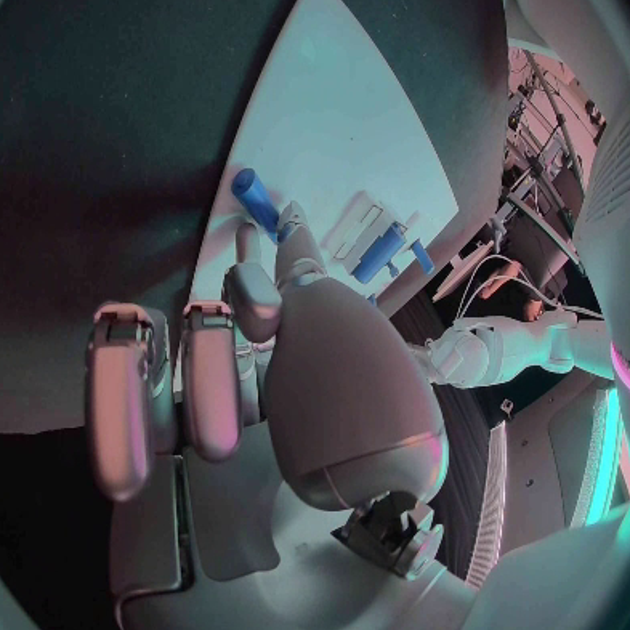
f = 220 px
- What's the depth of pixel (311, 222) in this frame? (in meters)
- 0.158 m.
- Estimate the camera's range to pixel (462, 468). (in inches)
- 61.7 in.
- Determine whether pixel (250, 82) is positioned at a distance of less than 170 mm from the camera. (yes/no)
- Yes.
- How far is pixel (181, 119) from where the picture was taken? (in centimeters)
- 6.5 cm.
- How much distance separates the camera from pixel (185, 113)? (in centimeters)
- 6.4 cm.
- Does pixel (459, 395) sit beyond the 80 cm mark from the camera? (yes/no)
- Yes.
